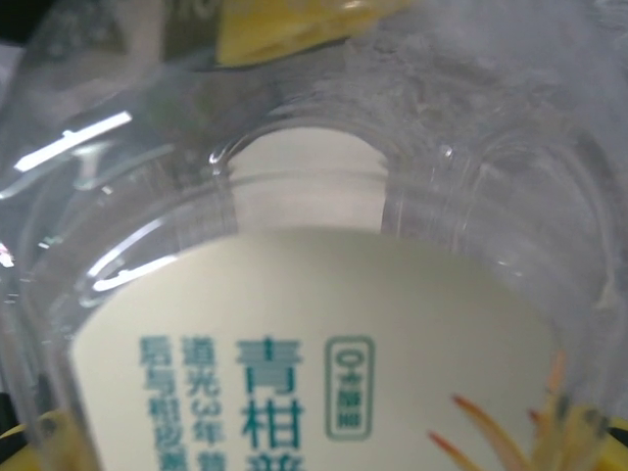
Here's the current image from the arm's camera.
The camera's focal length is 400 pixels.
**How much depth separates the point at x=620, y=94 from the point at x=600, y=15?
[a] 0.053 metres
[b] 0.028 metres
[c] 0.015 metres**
a

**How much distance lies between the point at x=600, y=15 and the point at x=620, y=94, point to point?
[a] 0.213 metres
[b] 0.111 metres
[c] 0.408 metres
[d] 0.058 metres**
b

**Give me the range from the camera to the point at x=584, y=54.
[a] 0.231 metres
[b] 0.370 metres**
b

